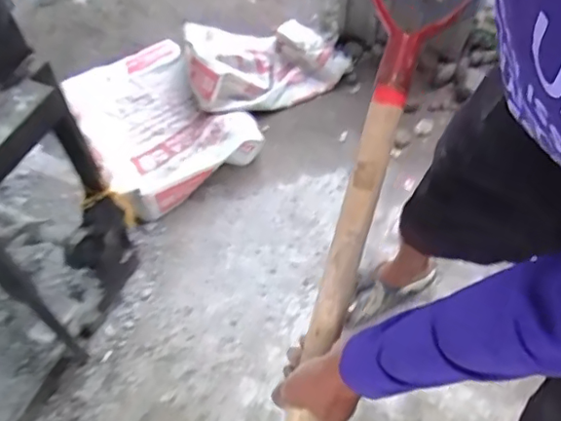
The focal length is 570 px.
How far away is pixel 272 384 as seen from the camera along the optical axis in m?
1.256

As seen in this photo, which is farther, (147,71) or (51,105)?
(147,71)

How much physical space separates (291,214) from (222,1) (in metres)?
1.061

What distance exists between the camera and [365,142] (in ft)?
1.966

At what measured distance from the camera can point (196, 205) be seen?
1.576 metres

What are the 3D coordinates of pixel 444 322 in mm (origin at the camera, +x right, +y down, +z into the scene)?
(131, 89, 458)

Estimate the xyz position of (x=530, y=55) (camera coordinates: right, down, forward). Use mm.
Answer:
(118, -74, 272)

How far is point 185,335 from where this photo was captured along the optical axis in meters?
1.352

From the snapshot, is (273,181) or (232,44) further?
(232,44)

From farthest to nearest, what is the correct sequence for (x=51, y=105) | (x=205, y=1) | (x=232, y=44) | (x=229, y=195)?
(x=205, y=1)
(x=232, y=44)
(x=229, y=195)
(x=51, y=105)

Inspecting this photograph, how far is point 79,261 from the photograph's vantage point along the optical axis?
1.240 meters

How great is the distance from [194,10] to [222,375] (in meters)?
1.421

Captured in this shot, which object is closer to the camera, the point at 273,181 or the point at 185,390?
the point at 185,390

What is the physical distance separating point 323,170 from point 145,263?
21.81 inches

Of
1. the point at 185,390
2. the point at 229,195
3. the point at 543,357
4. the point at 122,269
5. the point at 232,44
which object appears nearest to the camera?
the point at 543,357

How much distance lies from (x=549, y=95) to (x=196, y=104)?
1.579m

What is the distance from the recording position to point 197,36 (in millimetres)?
1773

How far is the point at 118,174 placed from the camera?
1608 mm

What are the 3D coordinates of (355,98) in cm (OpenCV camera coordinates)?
(23.0, -34.0, 174.5)

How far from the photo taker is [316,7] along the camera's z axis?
85.94 inches

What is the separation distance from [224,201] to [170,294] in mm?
310

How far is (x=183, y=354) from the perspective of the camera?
1.325m

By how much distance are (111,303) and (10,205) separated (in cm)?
44.1
